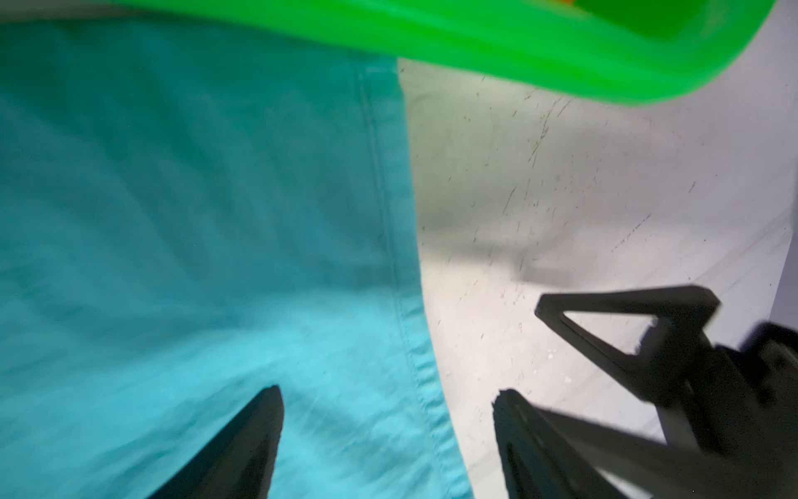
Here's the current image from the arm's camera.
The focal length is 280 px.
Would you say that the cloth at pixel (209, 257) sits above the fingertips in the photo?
yes
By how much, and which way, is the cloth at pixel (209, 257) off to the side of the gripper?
8.2 cm left
